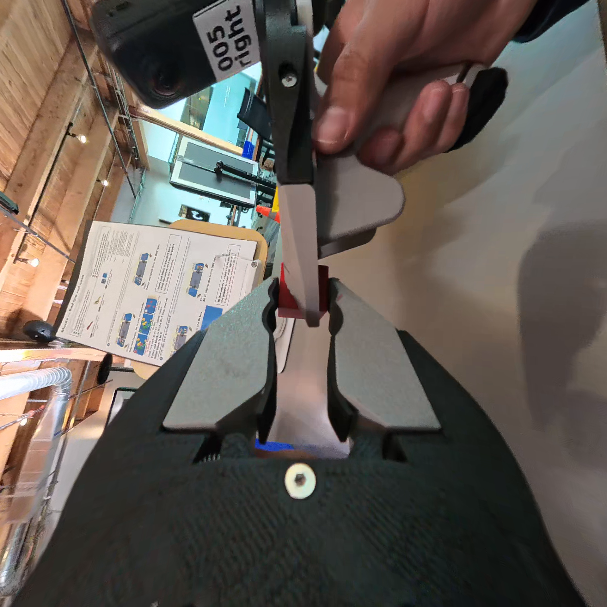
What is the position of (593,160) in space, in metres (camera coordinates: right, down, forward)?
(0.176, -0.086, 0.154)

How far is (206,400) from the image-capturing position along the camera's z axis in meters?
0.07

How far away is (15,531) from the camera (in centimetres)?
380.4

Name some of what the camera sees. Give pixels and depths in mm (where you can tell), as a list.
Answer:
- red block (323, 289)
- table (476, 262): 209 mm

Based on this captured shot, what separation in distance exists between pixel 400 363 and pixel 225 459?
5.6 centimetres

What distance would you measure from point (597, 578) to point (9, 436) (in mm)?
6057

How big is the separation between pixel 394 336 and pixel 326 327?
33.1cm

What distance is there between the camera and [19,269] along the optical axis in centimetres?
373.7

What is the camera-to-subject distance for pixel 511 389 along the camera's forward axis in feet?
0.55

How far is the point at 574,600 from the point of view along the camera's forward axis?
0.131 ft

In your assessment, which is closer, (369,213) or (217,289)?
(369,213)

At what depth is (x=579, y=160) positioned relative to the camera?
16.0cm

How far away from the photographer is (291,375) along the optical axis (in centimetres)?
52.1

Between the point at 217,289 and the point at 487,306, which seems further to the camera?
the point at 217,289

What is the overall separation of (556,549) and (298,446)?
13.50 inches

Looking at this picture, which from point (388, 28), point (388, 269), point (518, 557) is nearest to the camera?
point (518, 557)

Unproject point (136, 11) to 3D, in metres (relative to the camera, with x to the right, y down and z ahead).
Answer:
(-0.076, -0.132, 0.115)

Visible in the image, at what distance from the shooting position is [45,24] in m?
3.22
